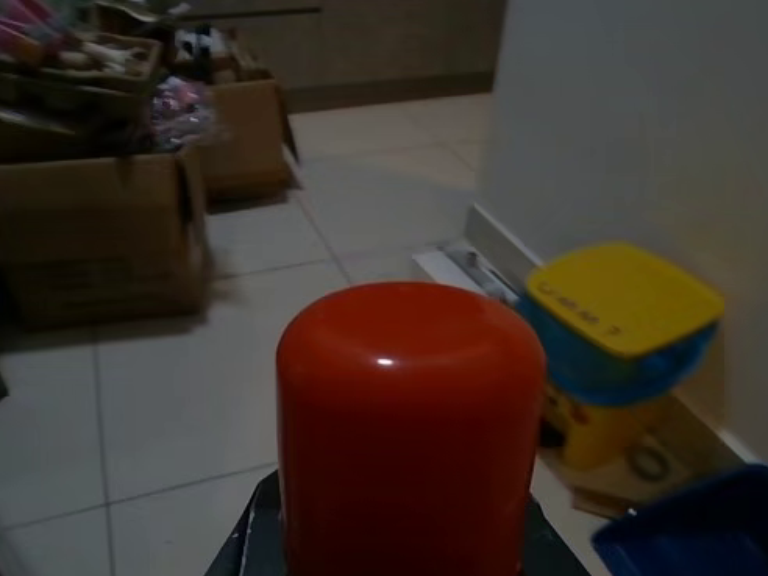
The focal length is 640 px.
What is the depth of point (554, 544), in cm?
8.0
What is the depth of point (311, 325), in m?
0.067
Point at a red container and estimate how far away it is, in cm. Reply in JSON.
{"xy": [409, 383], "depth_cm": 5.9}
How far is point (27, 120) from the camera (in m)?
1.042
